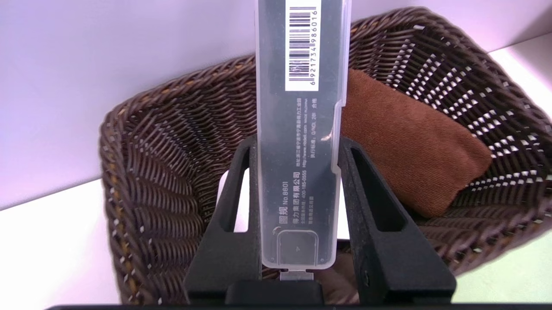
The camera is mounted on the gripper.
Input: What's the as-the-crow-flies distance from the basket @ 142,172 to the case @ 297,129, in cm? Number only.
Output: 14.5
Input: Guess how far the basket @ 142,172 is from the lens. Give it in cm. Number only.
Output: 20.6
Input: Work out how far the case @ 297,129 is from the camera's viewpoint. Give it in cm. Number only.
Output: 11.1
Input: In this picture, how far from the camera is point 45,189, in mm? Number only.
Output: 288
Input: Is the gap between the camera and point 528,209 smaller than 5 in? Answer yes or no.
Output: No.
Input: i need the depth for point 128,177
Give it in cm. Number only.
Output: 18.8
